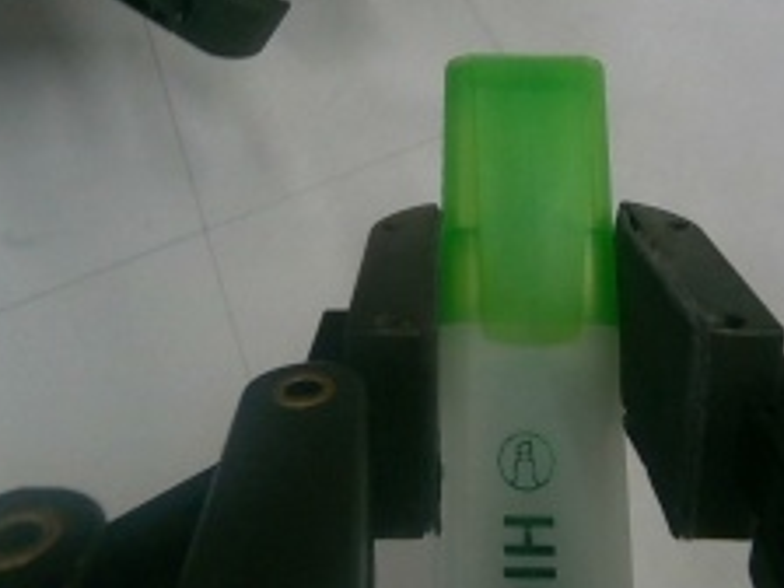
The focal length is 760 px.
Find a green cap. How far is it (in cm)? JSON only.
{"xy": [526, 166], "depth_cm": 8.8}
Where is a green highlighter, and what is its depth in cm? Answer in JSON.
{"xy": [537, 547], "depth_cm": 7.4}
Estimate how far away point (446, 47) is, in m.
0.221
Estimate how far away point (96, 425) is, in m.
0.171
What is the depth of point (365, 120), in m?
0.210
